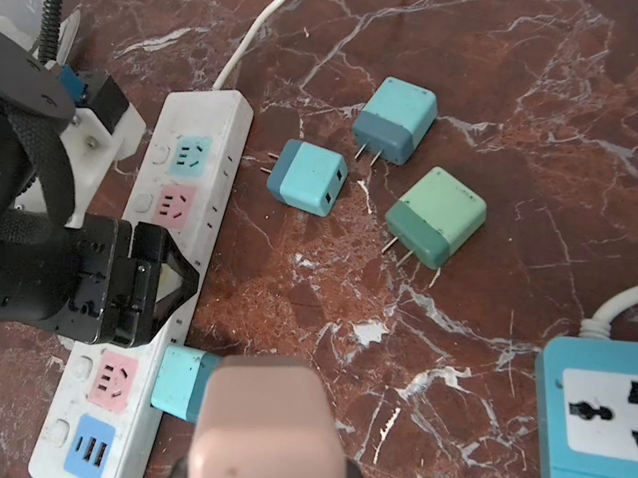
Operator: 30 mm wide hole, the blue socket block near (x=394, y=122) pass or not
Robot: Nope
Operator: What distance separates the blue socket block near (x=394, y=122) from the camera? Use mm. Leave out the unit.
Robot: 309
